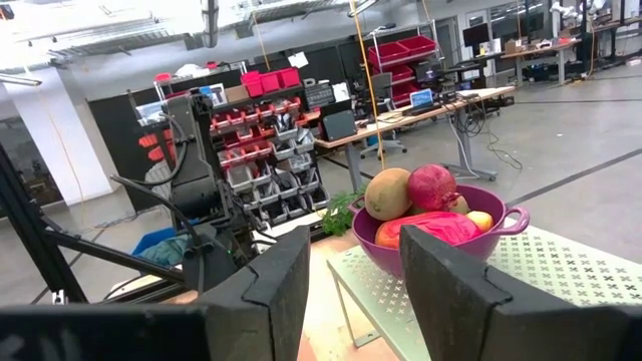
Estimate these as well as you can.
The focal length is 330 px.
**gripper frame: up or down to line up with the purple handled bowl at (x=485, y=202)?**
In the tool frame, the vertical direction toward the purple handled bowl at (x=485, y=202) is down.

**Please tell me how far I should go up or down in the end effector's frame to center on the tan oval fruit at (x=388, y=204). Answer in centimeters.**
For the arm to point straight at the tan oval fruit at (x=388, y=204), its up/down shift in the end effector's frame is 8.8 cm down.

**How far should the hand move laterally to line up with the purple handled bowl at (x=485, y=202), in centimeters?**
Roughly 16.0 cm to the right for the purple handled bowl at (x=485, y=202).

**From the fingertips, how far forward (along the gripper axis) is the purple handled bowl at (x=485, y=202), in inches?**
8.6 in in the pointing direction.

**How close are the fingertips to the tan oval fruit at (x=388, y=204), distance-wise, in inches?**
I estimate 9.7 in.

